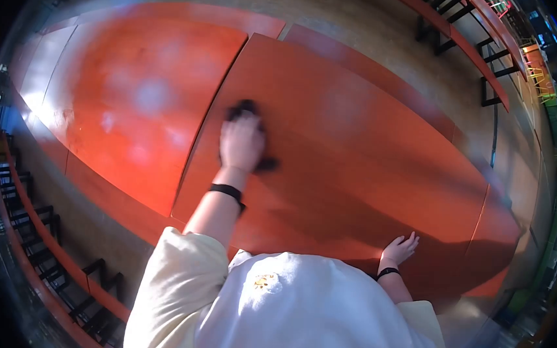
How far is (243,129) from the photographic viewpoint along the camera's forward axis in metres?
0.47

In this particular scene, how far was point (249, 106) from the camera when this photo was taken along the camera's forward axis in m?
0.50

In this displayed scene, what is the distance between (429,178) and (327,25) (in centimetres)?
140.1

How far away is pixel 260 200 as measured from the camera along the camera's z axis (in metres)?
0.55

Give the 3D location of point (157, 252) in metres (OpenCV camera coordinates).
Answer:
(-0.179, 0.115, 0.239)

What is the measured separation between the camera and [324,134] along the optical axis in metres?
0.52

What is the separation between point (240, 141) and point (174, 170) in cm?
33.0

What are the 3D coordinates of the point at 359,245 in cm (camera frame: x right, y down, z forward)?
(23.8, 21.2, 53.5)

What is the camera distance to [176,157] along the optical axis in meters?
0.69

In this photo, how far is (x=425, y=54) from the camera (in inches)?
46.86

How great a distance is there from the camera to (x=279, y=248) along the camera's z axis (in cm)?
55.5

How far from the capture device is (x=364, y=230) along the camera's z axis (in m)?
0.53

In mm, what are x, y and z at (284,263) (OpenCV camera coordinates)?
(8, 126, 263)

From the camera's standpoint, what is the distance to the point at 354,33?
1.25 m

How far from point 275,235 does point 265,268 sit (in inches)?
11.80

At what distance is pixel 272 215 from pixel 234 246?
157 millimetres
